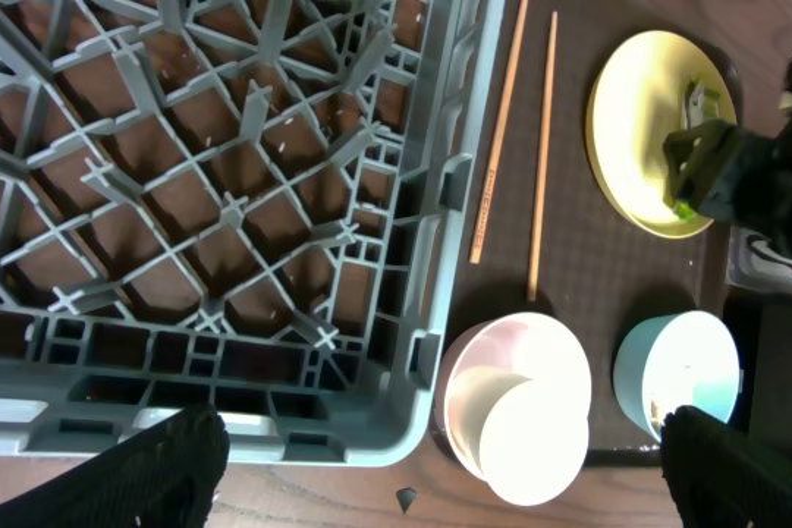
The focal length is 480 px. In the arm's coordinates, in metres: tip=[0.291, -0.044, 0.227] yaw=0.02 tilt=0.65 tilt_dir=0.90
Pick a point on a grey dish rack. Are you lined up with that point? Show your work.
Grey dish rack: pixel (84, 367)
Spot straight below the gripper: (279, 325)
Gap right in the picture ≈ -0.101 m
Gap up in the picture ≈ -0.019 m
Picture right, in the arm's axes = (cos(yaw), sin(yaw)) = (cos(0.02), sin(0.02)) = (1.000, 0.020)
Picture up, in the arm's axes = (-sin(yaw), cos(yaw)) = (-0.020, 1.000)
Move = gap right × picture right + gap up × picture up = -0.101 × (1.000, 0.020) + (-0.019) × (-0.020, 1.000) = (-0.101, -0.021) m
Goal = tip + move = (0.291, -0.044) + (-0.101, -0.021) = (0.190, -0.065) m
Distance to move = √((-0.101)² + (-0.021)²) = 0.103 m
Lined up (within 0.02 m)? 0.103 ≥ 0.02, so no
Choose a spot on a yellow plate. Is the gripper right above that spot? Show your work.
Yellow plate: pixel (657, 60)
Spot straight below the gripper: (279, 325)
Gap right in the picture ≈ 0.319 m
Gap up in the picture ≈ 0.230 m
Picture right, in the arm's axes = (cos(yaw), sin(yaw)) = (cos(0.02), sin(0.02)) = (1.000, 0.020)
Picture up, in the arm's axes = (-sin(yaw), cos(yaw)) = (-0.020, 1.000)
Move = gap right × picture right + gap up × picture up = 0.319 × (1.000, 0.020) + 0.230 × (-0.020, 1.000) = (0.314, 0.236) m
Goal = tip + move = (0.291, -0.044) + (0.314, 0.236) = (0.605, 0.192) m
Distance to move = √(0.314² + 0.236²) = 0.393 m
Lined up (within 0.02 m)? 0.393 ≥ 0.02, so no
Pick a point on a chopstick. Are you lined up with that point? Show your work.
Chopstick: pixel (553, 34)
Spot straight below the gripper: (279, 325)
Gap right in the picture ≈ 0.210 m
Gap up in the picture ≈ 0.233 m
Picture right, in the arm's axes = (cos(yaw), sin(yaw)) = (cos(0.02), sin(0.02)) = (1.000, 0.020)
Picture up, in the arm's axes = (-sin(yaw), cos(yaw)) = (-0.020, 1.000)
Move = gap right × picture right + gap up × picture up = 0.210 × (1.000, 0.020) + 0.233 × (-0.020, 1.000) = (0.205, 0.237) m
Goal = tip + move = (0.291, -0.044) + (0.205, 0.237) = (0.496, 0.193) m
Distance to move = √(0.205² + 0.237²) = 0.313 m
Lined up (within 0.02 m)? 0.313 ≥ 0.02, so no
